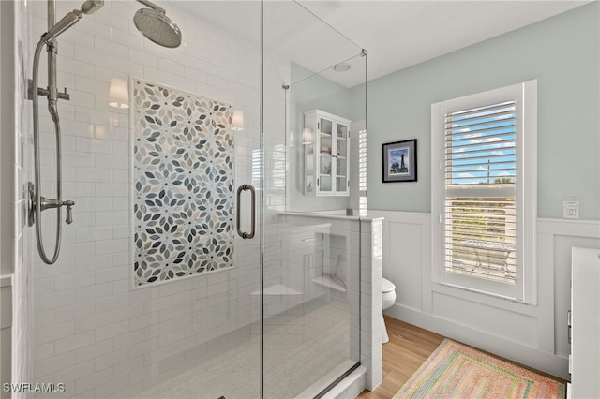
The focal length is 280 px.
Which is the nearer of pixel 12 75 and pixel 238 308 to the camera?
pixel 12 75

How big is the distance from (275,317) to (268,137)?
1086mm

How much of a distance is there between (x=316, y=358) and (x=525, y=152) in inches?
82.0

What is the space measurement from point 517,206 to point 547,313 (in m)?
0.77

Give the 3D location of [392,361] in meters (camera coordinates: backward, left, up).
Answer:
(-2.07, -0.69, -1.21)

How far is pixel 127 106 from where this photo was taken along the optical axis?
1.42 m

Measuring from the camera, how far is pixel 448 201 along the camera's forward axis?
2436 mm

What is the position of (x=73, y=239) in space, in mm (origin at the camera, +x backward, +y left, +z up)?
(-1314, 1070, -188)

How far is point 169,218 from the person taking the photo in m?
1.55

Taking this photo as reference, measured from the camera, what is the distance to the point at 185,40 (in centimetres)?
158

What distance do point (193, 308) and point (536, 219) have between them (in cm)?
242

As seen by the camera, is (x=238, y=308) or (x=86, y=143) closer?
(x=86, y=143)

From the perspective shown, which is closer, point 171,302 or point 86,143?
point 86,143

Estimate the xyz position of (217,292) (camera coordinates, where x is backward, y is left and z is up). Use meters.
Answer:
(-1.72, 0.51, -0.58)

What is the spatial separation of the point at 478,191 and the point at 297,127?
5.31ft

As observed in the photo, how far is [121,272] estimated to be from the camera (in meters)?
1.45

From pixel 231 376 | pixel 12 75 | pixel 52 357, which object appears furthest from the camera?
pixel 231 376

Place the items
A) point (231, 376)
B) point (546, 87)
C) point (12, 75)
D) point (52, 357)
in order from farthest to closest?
point (546, 87), point (231, 376), point (52, 357), point (12, 75)

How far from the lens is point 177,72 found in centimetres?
158

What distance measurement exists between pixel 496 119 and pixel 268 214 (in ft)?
6.36

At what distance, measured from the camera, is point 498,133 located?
216 cm

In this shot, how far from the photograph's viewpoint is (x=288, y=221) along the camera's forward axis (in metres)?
1.70

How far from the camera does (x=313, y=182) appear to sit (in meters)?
1.78
